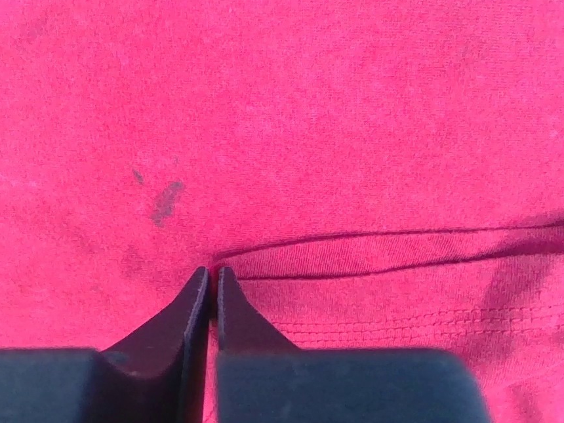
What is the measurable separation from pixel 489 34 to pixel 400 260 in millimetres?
76

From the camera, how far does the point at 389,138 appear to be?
0.475 feet

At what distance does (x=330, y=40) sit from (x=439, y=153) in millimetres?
52

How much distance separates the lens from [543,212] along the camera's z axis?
0.515 ft

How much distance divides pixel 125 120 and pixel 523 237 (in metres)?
0.142

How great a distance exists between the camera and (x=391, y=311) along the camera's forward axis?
0.542 ft

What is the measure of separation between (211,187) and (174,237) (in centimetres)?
2.4

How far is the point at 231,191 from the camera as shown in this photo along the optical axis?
148 mm

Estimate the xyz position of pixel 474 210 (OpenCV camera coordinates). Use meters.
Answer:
(0.065, 0.000, 0.155)

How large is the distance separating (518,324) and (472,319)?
0.015 meters

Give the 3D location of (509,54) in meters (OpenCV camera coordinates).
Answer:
(0.068, -0.048, 0.139)

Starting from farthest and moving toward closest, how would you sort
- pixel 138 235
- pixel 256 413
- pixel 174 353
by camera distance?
pixel 138 235
pixel 174 353
pixel 256 413

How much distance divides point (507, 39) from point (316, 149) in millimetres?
64

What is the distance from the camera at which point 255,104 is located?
138 mm

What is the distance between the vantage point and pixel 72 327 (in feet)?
0.541

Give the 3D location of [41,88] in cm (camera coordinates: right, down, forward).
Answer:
(-7.8, -4.0, 13.0)

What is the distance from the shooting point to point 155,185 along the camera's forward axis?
145 millimetres

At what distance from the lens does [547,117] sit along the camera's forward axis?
0.147m

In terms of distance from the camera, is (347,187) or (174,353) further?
(347,187)

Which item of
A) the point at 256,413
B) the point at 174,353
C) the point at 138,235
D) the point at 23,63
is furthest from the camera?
the point at 138,235

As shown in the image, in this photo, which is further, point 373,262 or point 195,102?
point 373,262

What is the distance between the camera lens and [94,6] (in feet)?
0.406
